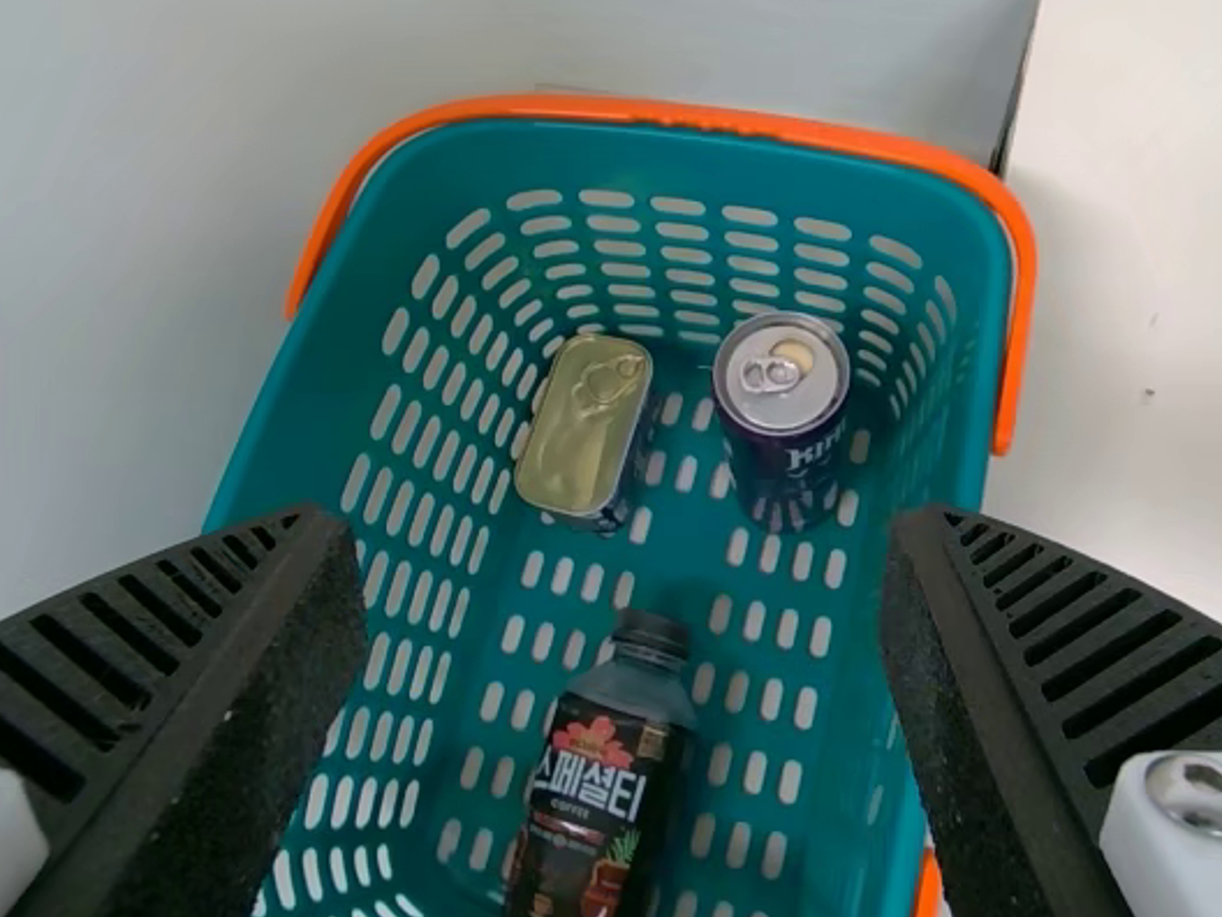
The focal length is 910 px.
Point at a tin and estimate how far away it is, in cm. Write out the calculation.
Pixel: (582, 459)
Endpoints: (563, 519), (622, 338)
Size in the image = sqrt((622 - 563)^2 + (519 - 338)^2) = 190 px
Real size ≈ 10.7 cm
Distance = focal length * real size / size in the image = 910 * 10.7 / 190 = 51.2 cm
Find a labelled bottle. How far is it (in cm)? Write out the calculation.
Pixel: (602, 790)
Endpoints: (534, 780), (668, 816)
Size in the image = sqrt((668 - 534)^2 + (816 - 780)^2) = 139 px
Real size ≈ 6.3 cm
Distance = focal length * real size / size in the image = 910 * 6.3 / 139 = 41.2 cm
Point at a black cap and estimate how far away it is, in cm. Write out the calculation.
Pixel: (653, 633)
Endpoints: (618, 624), (687, 643)
Size in the image = sqrt((687 - 618)^2 + (643 - 624)^2) = 72 px
Real size ≈ 3.5 cm
Distance = focal length * real size / size in the image = 910 * 3.5 / 72 = 44.2 cm
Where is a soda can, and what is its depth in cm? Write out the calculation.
Pixel: (783, 362)
Endpoints: (720, 422), (843, 422)
Size in the image = 843 - 720 = 123 px
Real size ≈ 5.0 cm
Distance = focal length * real size / size in the image = 910 * 5.0 / 123 = 37.0 cm
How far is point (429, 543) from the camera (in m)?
0.44
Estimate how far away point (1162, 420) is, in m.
0.35
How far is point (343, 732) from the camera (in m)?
0.40
